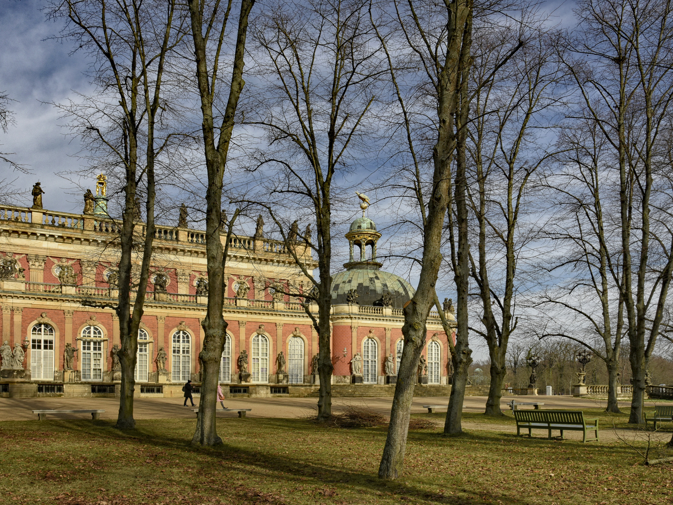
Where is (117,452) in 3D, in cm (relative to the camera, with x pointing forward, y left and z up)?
(1110, 370, -338)

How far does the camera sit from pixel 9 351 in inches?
1321

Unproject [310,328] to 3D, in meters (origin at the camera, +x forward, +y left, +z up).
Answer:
(44.95, 1.78, -5.26)

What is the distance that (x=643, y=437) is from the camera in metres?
14.2

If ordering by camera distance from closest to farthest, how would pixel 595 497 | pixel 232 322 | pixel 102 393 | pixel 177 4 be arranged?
1. pixel 595 497
2. pixel 177 4
3. pixel 102 393
4. pixel 232 322

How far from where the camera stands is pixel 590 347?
22415 mm

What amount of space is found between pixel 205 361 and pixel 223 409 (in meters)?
9.74

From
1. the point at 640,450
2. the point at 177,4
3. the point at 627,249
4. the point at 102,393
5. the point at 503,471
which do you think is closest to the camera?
the point at 503,471

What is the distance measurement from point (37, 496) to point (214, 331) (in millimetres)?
4885

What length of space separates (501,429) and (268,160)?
9214 millimetres

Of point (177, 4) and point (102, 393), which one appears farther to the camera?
point (102, 393)

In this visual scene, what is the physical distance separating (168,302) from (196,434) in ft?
94.5

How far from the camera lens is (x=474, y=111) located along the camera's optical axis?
20.3 metres

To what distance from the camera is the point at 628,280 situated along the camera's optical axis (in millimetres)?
19106

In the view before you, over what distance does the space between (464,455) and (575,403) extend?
26.6 metres

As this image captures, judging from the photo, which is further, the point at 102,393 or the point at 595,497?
the point at 102,393

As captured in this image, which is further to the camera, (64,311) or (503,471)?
(64,311)

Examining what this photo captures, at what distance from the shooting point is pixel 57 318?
119ft

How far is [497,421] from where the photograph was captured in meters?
19.9

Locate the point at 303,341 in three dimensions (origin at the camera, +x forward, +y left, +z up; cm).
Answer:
(4493, 226, -609)

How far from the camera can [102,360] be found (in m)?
37.2

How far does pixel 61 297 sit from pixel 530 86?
28.1 metres

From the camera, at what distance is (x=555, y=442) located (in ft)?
44.4
